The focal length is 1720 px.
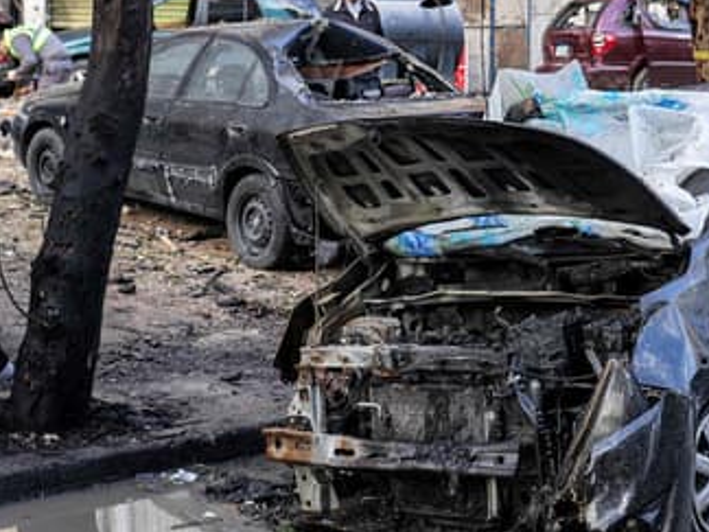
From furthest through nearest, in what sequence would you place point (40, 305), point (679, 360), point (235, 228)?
point (235, 228), point (40, 305), point (679, 360)

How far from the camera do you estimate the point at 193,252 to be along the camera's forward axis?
40.6 ft

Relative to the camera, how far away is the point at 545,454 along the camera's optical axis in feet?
19.1

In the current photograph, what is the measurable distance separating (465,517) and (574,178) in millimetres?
1216

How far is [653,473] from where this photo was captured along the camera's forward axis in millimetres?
5572

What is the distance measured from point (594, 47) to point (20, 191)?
9.96 metres

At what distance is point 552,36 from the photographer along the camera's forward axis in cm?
2299

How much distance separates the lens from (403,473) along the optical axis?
236 inches

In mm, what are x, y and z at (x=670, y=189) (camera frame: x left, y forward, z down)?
(-1158, 6407, -282)

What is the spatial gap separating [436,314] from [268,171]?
518cm

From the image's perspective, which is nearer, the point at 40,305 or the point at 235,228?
the point at 40,305

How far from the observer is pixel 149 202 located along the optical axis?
12.9 metres

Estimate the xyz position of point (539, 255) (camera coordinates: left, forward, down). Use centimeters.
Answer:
(-69, 646, -4)

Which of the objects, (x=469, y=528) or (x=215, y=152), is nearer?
(x=469, y=528)

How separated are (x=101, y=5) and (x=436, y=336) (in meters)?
2.31

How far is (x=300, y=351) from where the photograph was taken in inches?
256

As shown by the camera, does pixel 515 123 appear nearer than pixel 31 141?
Yes

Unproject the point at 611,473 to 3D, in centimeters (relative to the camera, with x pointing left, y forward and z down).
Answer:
(-81, 550, 65)

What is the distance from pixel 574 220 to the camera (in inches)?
249

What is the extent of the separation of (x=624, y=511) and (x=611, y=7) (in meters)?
17.8

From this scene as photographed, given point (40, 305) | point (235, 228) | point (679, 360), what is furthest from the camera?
point (235, 228)

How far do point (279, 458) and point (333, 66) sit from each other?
253 inches

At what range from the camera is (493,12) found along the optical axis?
30.7 meters
